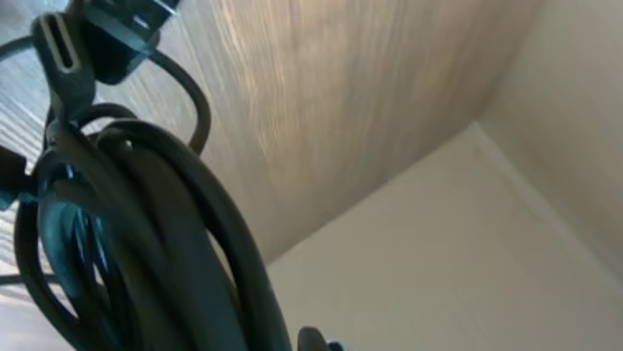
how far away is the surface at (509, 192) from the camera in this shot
Approximately 36.5 in.

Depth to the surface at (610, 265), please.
Approximately 34.0 in.

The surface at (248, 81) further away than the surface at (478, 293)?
No.

